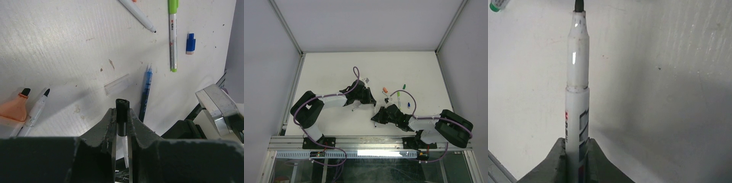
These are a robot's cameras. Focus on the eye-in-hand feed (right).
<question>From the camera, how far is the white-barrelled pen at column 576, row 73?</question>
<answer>0.096 m or so.</answer>
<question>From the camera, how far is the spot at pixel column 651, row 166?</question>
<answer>0.134 m or so.</answer>
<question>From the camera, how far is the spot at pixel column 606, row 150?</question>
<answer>0.155 m or so.</answer>
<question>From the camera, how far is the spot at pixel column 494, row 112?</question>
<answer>0.260 m or so.</answer>
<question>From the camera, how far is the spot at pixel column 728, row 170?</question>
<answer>0.109 m or so.</answer>
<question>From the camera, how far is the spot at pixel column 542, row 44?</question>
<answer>0.184 m or so.</answer>
